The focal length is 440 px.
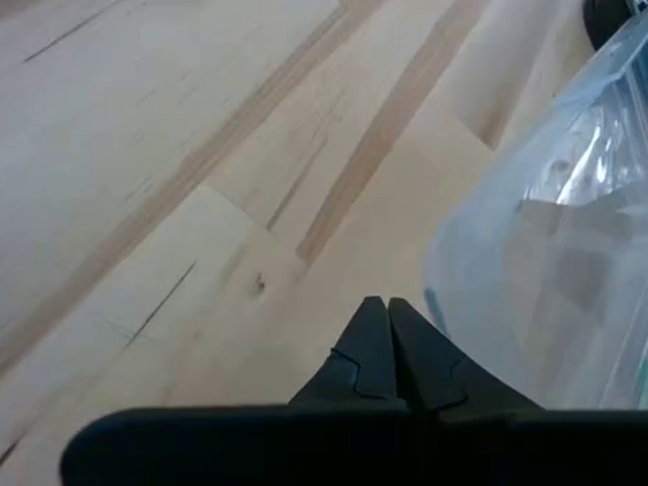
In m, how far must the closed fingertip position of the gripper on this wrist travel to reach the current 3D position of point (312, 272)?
0.044

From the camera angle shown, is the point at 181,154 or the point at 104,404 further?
the point at 181,154

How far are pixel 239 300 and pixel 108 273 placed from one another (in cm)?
3.6

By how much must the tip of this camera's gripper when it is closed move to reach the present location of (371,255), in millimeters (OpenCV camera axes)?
(0, -15, 49)

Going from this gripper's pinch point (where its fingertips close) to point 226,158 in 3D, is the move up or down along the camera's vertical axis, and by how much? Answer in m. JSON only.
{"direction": "up", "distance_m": 0.048}

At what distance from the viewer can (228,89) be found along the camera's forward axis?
0.514 feet

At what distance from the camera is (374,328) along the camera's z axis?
0.282ft

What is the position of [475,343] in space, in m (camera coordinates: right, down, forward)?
(0.059, 0.039, 0.166)

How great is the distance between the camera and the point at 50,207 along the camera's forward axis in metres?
0.120

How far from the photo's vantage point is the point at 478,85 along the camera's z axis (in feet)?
0.735

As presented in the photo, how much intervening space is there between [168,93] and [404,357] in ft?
0.384

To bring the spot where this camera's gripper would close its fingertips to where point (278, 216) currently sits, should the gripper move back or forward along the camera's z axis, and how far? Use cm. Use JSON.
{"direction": "forward", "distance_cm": 3.9}

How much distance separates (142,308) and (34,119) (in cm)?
6.1

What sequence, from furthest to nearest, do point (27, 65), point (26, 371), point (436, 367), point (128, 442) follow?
point (27, 65), point (26, 371), point (436, 367), point (128, 442)

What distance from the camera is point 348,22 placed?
0.197m

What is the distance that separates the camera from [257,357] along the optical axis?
5.04 inches

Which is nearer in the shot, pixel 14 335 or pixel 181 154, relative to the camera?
pixel 14 335

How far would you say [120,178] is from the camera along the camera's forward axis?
13.0 centimetres

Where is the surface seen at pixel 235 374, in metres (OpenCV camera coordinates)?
(-0.025, 0.037, 0.124)

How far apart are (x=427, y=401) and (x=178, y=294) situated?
84 millimetres

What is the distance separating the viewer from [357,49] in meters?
0.193

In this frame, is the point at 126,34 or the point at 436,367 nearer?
the point at 436,367

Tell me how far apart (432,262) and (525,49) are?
176 millimetres

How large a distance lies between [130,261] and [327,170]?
74 mm

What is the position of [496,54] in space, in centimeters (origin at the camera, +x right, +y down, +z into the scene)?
(9.9, -10.8, 24.3)

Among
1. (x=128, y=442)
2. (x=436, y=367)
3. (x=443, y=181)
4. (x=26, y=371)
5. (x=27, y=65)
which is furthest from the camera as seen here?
(x=443, y=181)

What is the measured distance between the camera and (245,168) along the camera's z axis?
148mm
